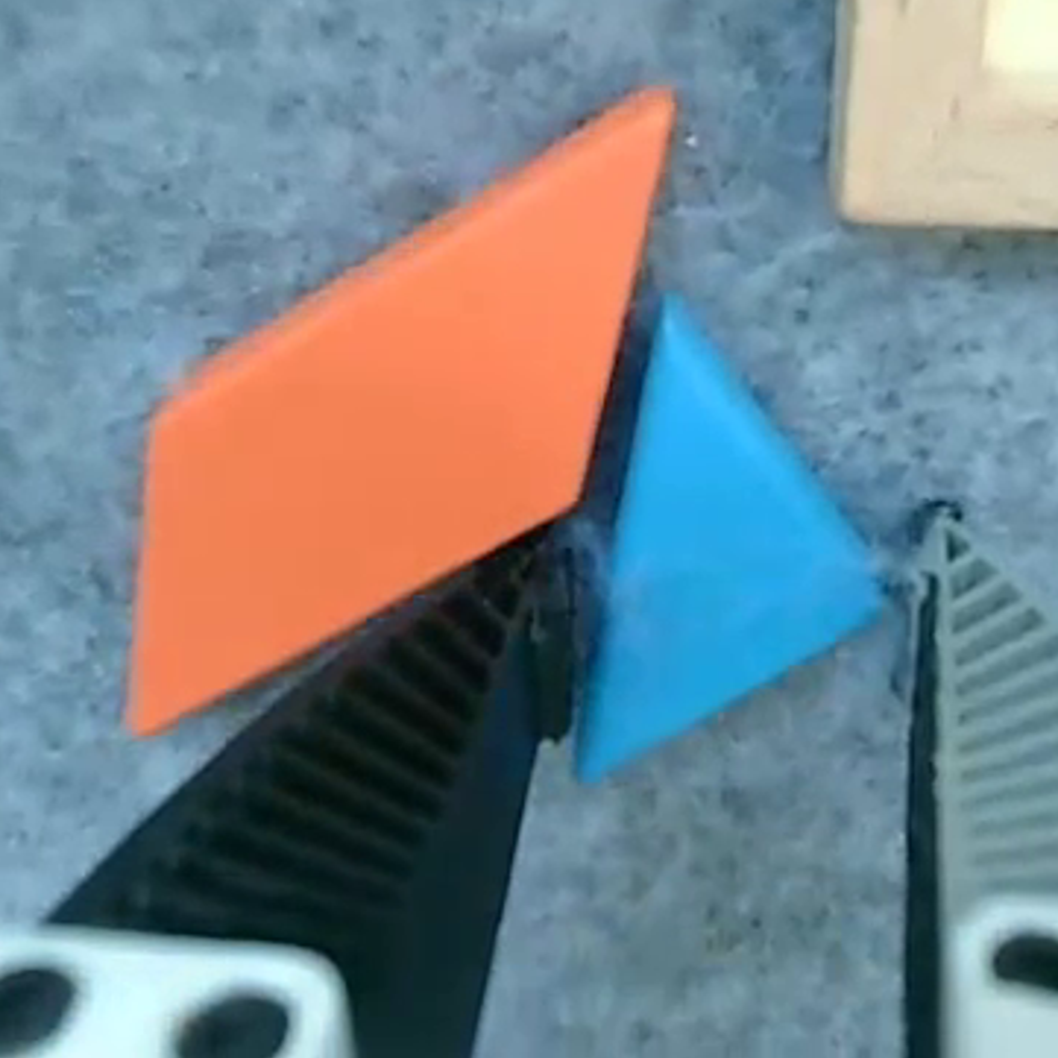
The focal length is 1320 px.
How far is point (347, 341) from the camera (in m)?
0.104
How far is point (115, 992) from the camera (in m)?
0.071
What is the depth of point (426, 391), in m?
0.106
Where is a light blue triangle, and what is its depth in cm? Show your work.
Position in the image: (742, 572)
Opposite edges: (616, 536), (878, 584)
Size in the image = √((878 − 616)² + (584 − 536)²) = 266 px
Physical size ≈ 2.3 cm
Depth = focal length × physical size ÷ size in the image = 1320 × 2.3 ÷ 266 = 11.4 cm
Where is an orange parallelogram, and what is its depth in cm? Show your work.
Position in the image: (402, 420)
Opposite edges: (324, 287), (486, 548)
Size in the image = √((486 − 324)² + (548 − 287)²) = 307 px
Physical size ≈ 2.6 cm
Depth = focal length × physical size ÷ size in the image = 1320 × 2.6 ÷ 307 = 11.2 cm
